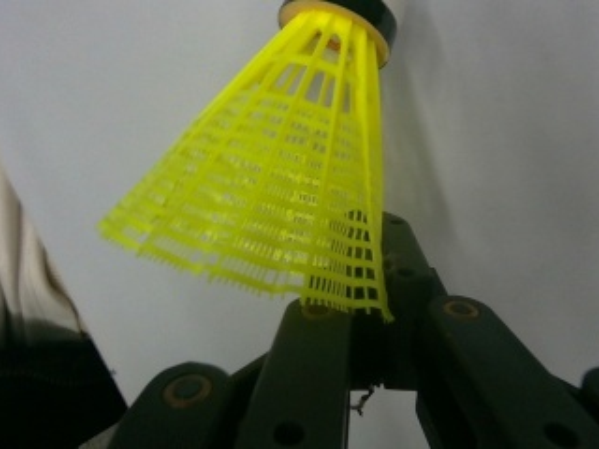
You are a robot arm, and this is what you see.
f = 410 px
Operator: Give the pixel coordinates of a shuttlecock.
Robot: column 285, row 188
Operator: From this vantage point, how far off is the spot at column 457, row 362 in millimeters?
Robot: 59 mm.
